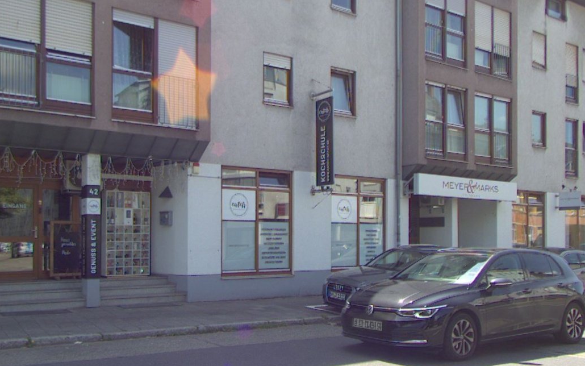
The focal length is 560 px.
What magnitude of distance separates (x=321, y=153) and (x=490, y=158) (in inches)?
282

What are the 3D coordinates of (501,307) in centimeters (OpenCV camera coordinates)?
(286, 166, 797)

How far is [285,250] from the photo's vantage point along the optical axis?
48.0ft

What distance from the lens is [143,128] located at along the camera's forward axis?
11.6m

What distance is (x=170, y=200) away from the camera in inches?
512

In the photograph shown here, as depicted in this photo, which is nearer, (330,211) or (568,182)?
(330,211)

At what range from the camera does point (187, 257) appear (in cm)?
1270

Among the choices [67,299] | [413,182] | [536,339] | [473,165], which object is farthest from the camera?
[473,165]

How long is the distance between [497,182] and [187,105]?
38.2 ft

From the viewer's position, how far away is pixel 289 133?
1484 centimetres

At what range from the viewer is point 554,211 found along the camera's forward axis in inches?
894

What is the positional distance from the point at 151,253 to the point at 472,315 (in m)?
8.20

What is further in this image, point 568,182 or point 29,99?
point 568,182

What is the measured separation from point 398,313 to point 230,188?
6932mm

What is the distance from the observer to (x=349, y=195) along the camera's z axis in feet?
53.0

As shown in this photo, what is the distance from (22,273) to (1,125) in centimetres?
323

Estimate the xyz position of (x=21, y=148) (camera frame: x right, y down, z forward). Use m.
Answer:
(-5.74, -0.72, 11.39)

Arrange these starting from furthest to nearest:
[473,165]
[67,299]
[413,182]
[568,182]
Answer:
[568,182] > [473,165] > [413,182] > [67,299]

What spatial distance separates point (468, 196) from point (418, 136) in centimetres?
480

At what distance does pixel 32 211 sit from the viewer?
11.8 meters

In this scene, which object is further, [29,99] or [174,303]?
[174,303]

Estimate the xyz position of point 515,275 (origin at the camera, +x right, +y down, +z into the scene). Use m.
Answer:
(3.06, 1.25, 8.06)

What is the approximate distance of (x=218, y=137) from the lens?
1345cm
